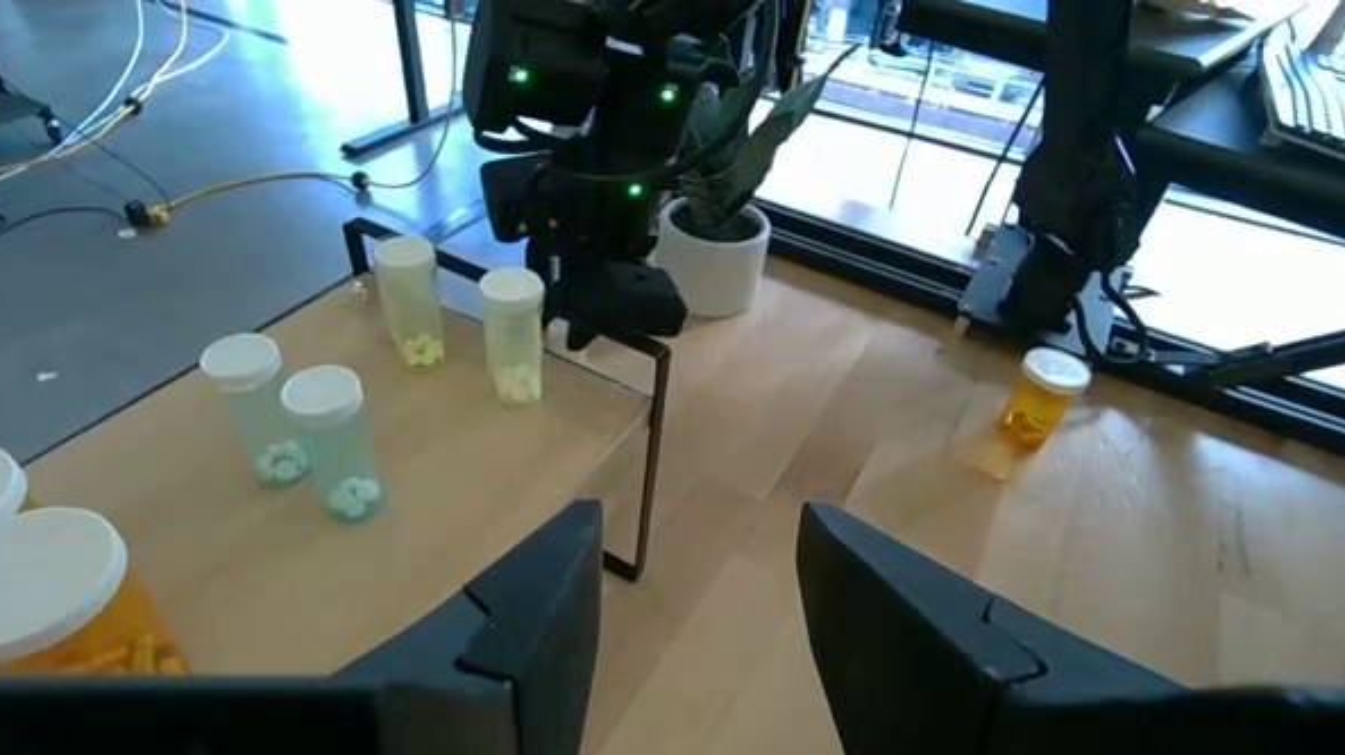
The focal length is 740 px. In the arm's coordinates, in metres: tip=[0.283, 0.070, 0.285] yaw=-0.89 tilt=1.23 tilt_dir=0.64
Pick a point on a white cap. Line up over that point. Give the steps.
White cap: pixel (26, 579)
Going straight down, the gripper lands: below the picture
Gap right in the picture ≈ -0.164 m
Gap up in the picture ≈ 0.049 m
Picture right, in the arm's axes = (cos(yaw), sin(yaw)) = (cos(-0.89), sin(-0.89)) = (0.629, -0.777)
Picture up, in the arm's axes = (-sin(yaw), cos(yaw)) = (0.777, 0.629)
Move = gap right · picture right + gap up · picture up = -0.164 · (0.629, -0.777) + 0.049 · (0.777, 0.629) = (-0.065, 0.158) m
New position = tip + move = (0.283, 0.070) + (-0.065, 0.158) = (0.218, 0.228) m
Length of the move = √((-0.065)² + 0.158²) = 0.171 m
Lined up before the move (within 0.02 m)? 0.171 ≥ 0.02, so no
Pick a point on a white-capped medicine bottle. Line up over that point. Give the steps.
White-capped medicine bottle: pixel (243, 354)
Going straight down, the gripper lands: below the picture
Gap right in the picture ≈ -0.149 m
Gap up in the picture ≈ 0.154 m
Picture right, in the arm's axes = (cos(yaw), sin(yaw)) = (cos(-0.89), sin(-0.89)) = (0.629, -0.777)
Picture up, in the arm's axes = (-sin(yaw), cos(yaw)) = (0.777, 0.629)
Move = gap right · picture right + gap up · picture up = -0.149 · (0.629, -0.777) + 0.154 · (0.777, 0.629) = (0.026, 0.213) m
New position = tip + move = (0.283, 0.070) + (0.026, 0.213) = (0.309, 0.283) m
Length of the move = √(0.026² + 0.213²) = 0.215 m
Lined up before the move (within 0.02 m)? 0.215 ≥ 0.02, so no
